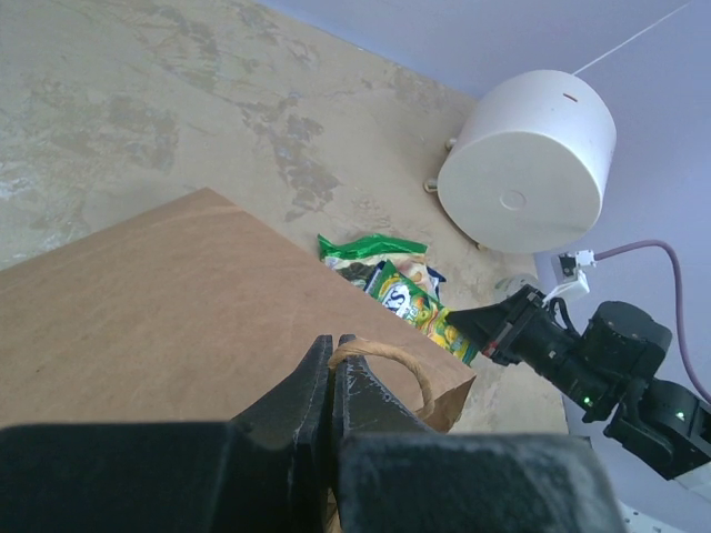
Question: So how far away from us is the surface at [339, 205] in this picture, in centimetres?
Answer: Around 62.1 centimetres.

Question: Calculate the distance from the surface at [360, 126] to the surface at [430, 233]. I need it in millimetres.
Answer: Approximately 209 millimetres.

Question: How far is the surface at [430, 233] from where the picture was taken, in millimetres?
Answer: About 726 millimetres.

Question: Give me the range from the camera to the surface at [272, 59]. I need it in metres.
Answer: Maybe 0.615 metres.

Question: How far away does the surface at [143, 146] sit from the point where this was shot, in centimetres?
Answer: The depth is 47.4 centimetres.

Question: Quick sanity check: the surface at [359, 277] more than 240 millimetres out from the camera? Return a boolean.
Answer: true

